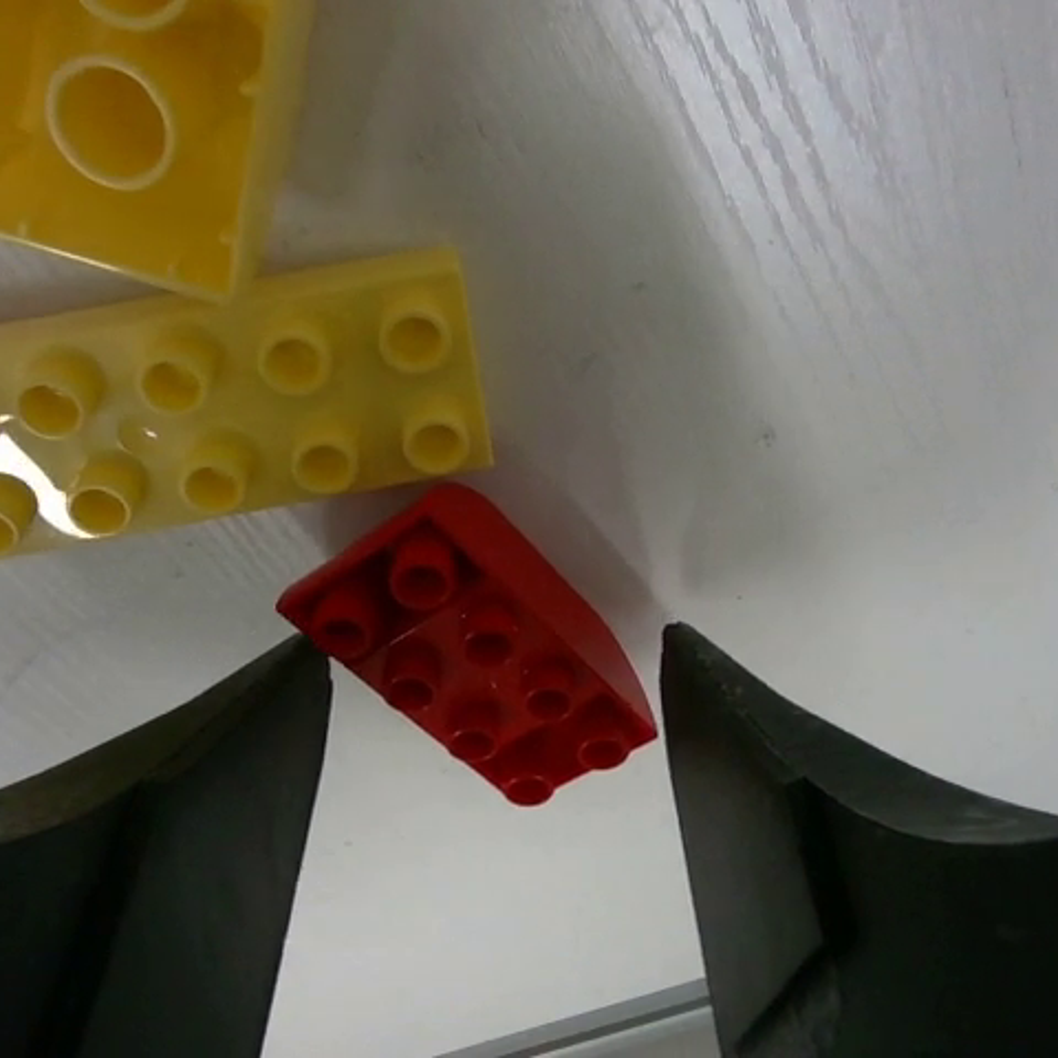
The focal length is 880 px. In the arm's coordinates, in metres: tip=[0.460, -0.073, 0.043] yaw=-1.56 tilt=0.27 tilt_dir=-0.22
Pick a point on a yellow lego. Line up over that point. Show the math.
Yellow lego: pixel (14, 439)
Going straight down, the gripper lands at: (494, 647)
Offset right in the picture ≈ -0.065 m
Offset up in the picture ≈ 0.045 m
Picture right, in the arm's axes = (cos(yaw), sin(yaw)) = (cos(-1.56), sin(-1.56)) = (0.011, -1.000)
Picture up, in the arm's axes = (-sin(yaw), cos(yaw)) = (1.000, 0.011)
Move = offset right × picture right + offset up × picture up = -0.065 × (0.011, -1.000) + 0.045 × (1.000, 0.011) = (0.044, 0.065) m
Goal = tip + move = (0.460, -0.073) + (0.044, 0.065) = (0.504, -0.008) m
Length of the move = √(0.044² + 0.065²) = 0.078 m
Already lined up (within 0.02 m)? 0.078 ≥ 0.02, so no
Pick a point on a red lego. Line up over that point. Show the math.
Red lego: pixel (444, 607)
Going straight down, the gripper lands at: (494, 647)
Offset right in the picture ≈ -0.008 m
Offset up in the picture ≈ 0.015 m
Picture right, in the arm's axes = (cos(yaw), sin(yaw)) = (cos(-1.56), sin(-1.56)) = (0.011, -1.000)
Picture up, in the arm's axes = (-sin(yaw), cos(yaw)) = (1.000, 0.011)
Move = offset right × picture right + offset up × picture up = -0.008 × (0.011, -1.000) + 0.015 × (1.000, 0.011) = (0.015, 0.008) m
Goal = tip + move = (0.460, -0.073) + (0.015, 0.008) = (0.475, -0.065) m
Length of the move = √(0.015² + 0.008²) = 0.017 m
Already lined up (within 0.02 m)? 0.017 < 0.02, so yes
